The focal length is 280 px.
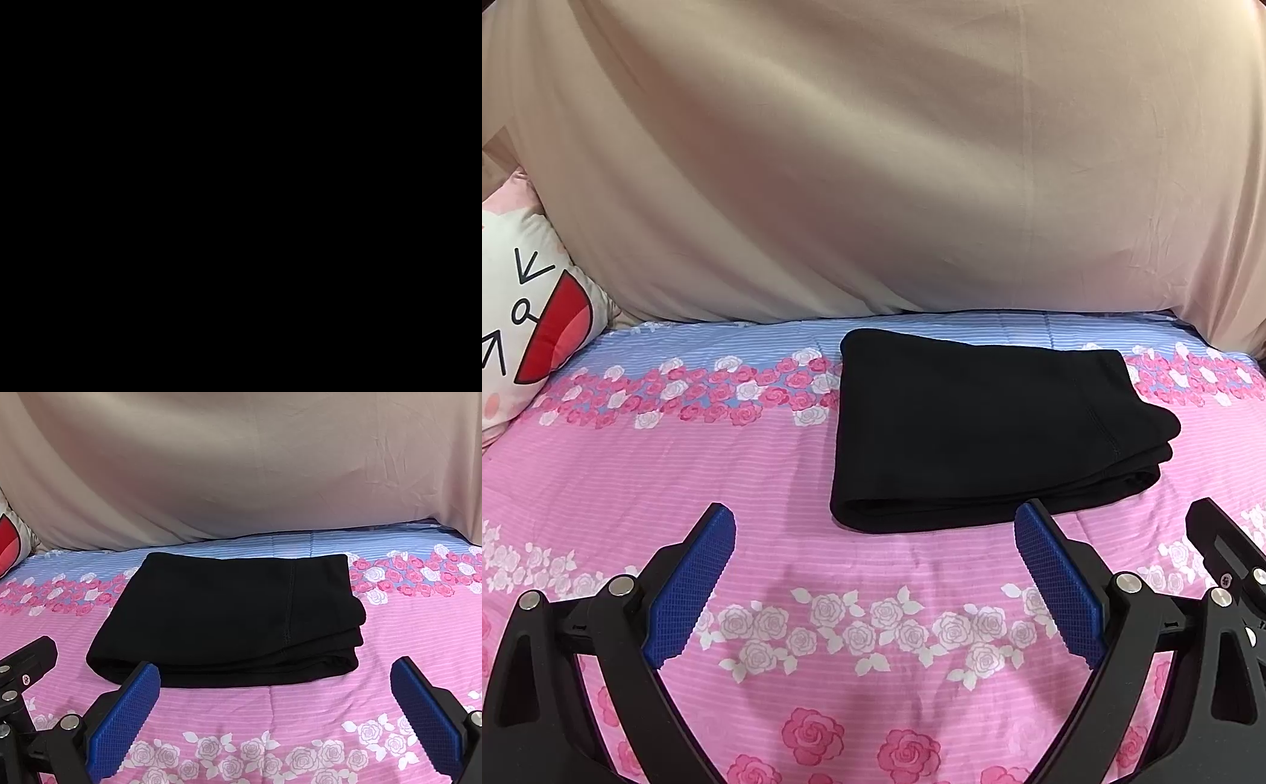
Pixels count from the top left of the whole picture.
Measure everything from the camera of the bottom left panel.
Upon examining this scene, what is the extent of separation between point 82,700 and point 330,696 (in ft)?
0.90

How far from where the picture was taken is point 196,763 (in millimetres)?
214

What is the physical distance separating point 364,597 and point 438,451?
0.905ft

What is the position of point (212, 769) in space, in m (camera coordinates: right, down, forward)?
(-0.028, 0.155, 0.207)

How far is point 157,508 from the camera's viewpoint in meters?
0.48

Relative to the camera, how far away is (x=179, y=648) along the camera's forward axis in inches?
10.79

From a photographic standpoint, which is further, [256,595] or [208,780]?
[256,595]

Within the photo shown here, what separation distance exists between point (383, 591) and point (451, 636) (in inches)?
4.83

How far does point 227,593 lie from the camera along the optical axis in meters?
0.34

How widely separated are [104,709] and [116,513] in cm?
51.3

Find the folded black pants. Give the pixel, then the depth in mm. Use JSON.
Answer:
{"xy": [228, 617], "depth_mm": 301}

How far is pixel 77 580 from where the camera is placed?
20.34 inches

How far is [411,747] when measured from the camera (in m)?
0.19

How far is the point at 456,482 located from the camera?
1.213 feet

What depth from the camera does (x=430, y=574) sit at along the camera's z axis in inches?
15.32

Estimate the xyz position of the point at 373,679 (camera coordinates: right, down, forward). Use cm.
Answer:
(13.4, 9.6, 25.9)

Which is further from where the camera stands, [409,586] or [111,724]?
[409,586]

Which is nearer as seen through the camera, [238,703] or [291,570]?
[238,703]
